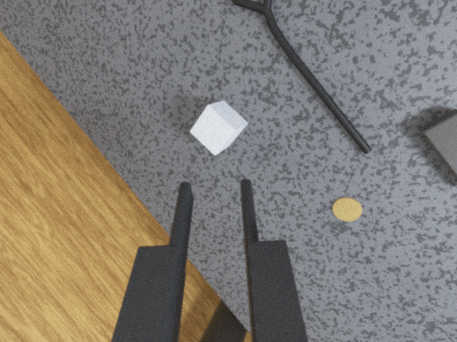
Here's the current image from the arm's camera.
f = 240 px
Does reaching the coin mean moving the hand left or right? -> right
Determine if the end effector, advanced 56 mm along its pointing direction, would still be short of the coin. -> No
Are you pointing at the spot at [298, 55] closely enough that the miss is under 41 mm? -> No
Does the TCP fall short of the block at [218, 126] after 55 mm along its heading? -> Yes
